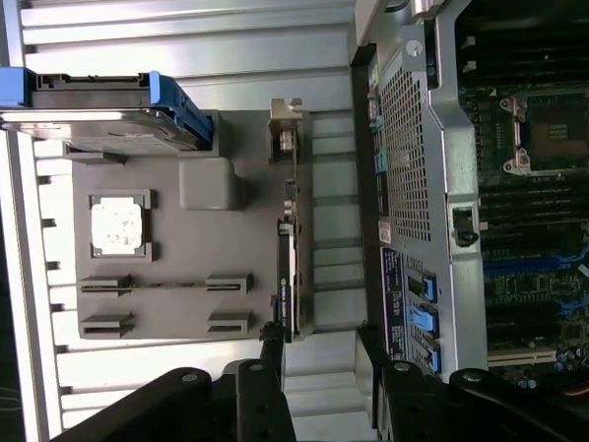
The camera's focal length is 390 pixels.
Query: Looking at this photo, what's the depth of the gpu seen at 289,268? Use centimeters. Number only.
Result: 28.2
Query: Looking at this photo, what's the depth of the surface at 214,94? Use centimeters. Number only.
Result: 35.8
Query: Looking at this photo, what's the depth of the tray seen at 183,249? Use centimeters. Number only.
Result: 35.6
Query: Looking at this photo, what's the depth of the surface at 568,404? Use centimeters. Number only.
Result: 33.0
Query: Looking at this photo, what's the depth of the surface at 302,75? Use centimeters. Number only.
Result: 35.7
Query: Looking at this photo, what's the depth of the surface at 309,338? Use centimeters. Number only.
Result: 36.6
